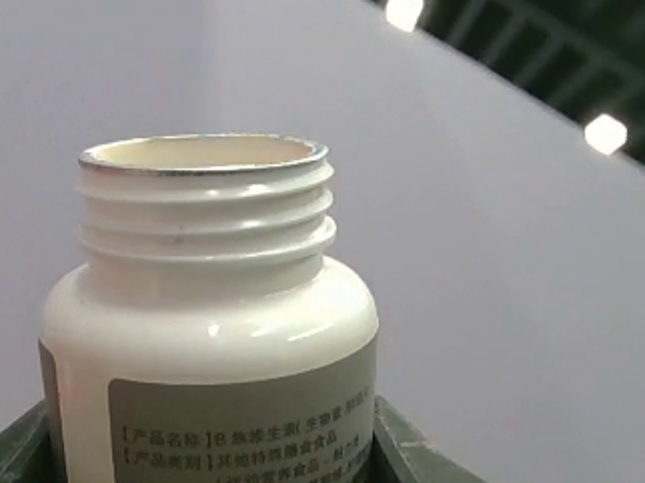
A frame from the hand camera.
1. Determine whether point [365, 209] is located at a distance greater than 200 cm from the camera.
No.
2. From point [467, 243], how far is point [573, 333]?
14.5 cm.
3. Give me the depth of point [337, 73].
87.8 cm.
4. What distance is the white bottle near [209, 345] from the camera at?
9.1 cm.
5. Find the distance between point [573, 333] and the camera.
83.9 cm.
6. In this picture, how far from the camera is point [491, 241]?
85.2 cm.
7. At what distance from the camera does point [467, 243] appear?
84.9 cm.
